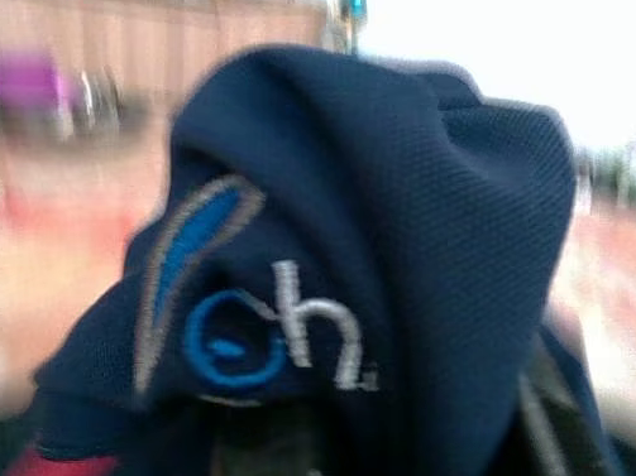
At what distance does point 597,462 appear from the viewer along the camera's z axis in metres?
0.066

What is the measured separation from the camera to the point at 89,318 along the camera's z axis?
7.0 cm

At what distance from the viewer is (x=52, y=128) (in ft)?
1.715

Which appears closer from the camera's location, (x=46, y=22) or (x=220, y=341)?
(x=220, y=341)

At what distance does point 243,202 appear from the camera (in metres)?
0.061

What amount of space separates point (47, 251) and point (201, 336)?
0.309 meters

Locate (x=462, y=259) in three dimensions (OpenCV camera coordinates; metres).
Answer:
(0.016, 0.002, 0.056)

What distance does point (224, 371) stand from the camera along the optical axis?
0.192 ft

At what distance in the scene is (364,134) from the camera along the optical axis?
56 mm

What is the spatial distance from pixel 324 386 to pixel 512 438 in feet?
0.084

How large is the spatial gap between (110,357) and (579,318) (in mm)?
345

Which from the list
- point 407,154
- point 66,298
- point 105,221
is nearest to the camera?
point 407,154

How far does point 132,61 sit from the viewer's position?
0.854 meters

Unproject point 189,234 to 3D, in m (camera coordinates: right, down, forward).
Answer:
(-0.016, 0.000, 0.062)

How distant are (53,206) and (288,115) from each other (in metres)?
0.384

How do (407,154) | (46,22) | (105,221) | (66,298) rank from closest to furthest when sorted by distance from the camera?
(407,154) < (66,298) < (105,221) < (46,22)

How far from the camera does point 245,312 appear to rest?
0.196ft

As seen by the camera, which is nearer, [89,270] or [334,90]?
[334,90]

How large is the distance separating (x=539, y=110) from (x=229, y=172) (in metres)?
0.038

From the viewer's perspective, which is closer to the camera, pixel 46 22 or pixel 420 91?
pixel 420 91

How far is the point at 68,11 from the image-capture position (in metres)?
0.844

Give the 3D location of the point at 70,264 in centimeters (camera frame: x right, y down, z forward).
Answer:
(-15.7, 1.7, 31.1)

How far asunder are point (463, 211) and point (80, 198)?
408 millimetres
